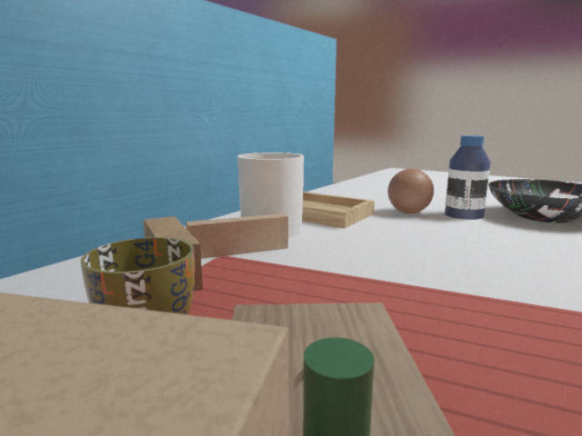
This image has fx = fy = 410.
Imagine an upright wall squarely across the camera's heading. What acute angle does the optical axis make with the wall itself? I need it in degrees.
Roughly 75°
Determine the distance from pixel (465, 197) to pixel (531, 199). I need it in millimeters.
Roughly 80 mm
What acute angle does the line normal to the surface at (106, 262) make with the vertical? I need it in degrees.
Roughly 88°
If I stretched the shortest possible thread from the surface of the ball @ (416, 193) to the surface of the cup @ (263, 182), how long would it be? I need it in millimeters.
Roughly 150 mm
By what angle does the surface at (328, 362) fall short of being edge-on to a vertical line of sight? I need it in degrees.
Roughly 90°
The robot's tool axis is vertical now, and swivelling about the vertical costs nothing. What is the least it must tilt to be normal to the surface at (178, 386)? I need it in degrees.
Roughly 0°
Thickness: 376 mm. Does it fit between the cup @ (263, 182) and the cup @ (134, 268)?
No
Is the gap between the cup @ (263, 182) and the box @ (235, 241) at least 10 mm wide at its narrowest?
Yes
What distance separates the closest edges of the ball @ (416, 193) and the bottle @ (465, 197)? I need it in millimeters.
Roughly 18 mm
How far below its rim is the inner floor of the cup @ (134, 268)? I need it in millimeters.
Roughly 52 mm
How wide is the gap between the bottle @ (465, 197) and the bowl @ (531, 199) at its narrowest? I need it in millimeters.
Roughly 8 mm
